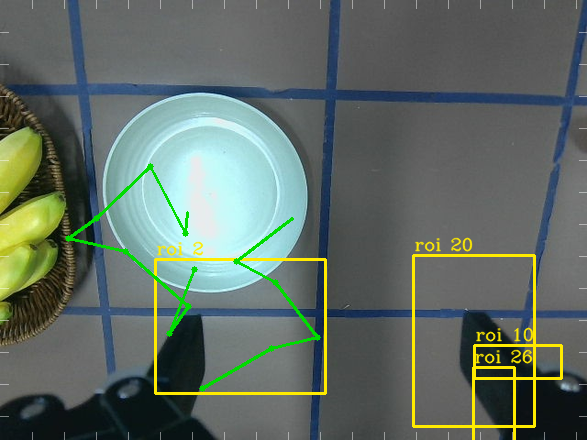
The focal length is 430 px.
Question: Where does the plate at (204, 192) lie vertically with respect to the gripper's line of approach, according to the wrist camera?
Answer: Up by 0.8 centimetres

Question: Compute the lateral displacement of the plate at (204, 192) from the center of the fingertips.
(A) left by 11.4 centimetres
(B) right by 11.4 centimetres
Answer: (A) left by 11.4 centimetres

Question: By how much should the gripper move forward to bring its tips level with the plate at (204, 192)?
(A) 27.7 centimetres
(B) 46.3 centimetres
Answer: (A) 27.7 centimetres

